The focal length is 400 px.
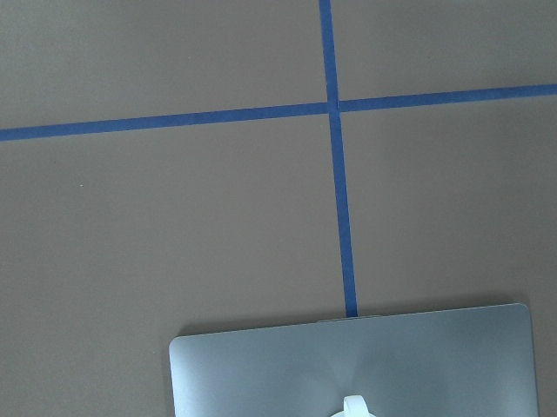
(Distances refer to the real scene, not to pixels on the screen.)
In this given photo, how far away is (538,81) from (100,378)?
0.470 meters

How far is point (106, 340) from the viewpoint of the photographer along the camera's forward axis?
0.357 m

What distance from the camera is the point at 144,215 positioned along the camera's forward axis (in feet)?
1.171

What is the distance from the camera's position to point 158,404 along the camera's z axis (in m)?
0.357

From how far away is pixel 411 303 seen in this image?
358 mm

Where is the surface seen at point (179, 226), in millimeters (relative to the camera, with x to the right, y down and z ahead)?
(-87, 14, 357)

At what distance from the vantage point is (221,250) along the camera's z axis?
1.172ft

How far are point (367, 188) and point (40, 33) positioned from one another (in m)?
0.321

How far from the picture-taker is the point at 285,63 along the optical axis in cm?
35.7

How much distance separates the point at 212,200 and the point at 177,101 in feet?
0.305

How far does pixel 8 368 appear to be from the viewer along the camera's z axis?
356 millimetres

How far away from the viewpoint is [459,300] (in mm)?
358

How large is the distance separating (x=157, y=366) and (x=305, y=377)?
131 millimetres

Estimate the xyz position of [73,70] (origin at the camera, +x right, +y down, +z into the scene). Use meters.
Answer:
(-0.181, -0.124, 0.356)

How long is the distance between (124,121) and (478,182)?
1.041ft

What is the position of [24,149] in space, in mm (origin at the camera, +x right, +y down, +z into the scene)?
(-224, -54, 356)

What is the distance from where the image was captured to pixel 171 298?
1.171 ft

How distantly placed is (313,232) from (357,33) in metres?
0.181
